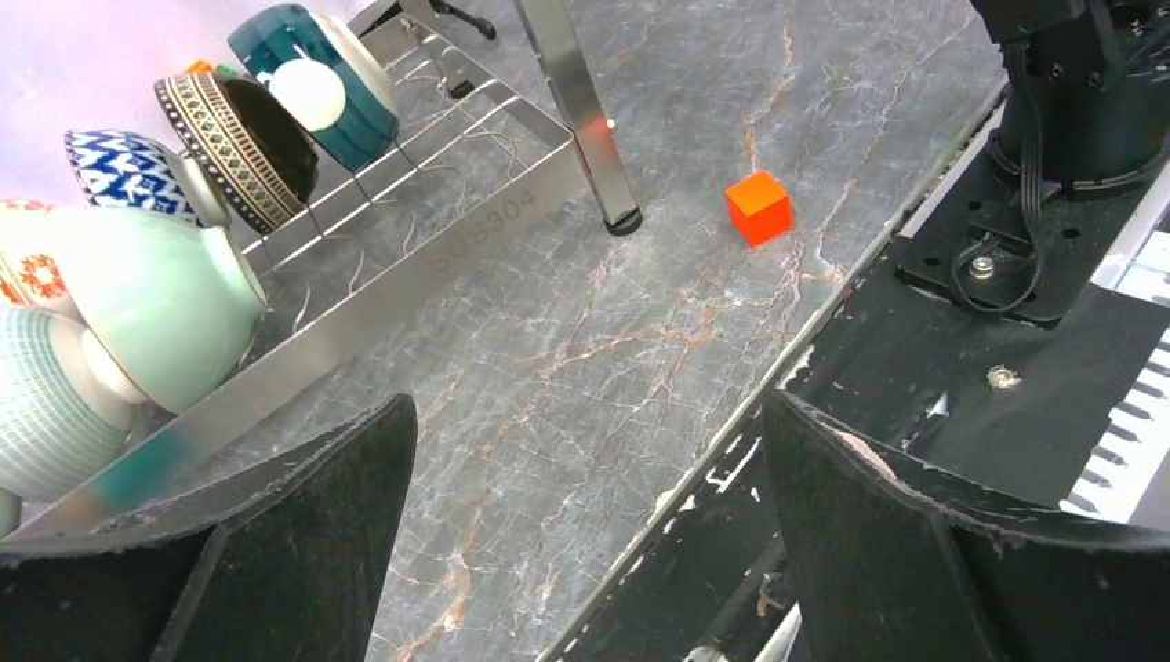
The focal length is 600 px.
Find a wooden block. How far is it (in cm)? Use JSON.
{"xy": [758, 196], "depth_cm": 31.2}
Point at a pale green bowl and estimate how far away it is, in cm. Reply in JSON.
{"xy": [156, 272], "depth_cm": 28.5}
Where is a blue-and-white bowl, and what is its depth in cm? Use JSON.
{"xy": [131, 173], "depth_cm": 35.6}
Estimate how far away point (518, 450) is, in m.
0.301
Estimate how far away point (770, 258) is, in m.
0.318
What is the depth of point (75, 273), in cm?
26.4
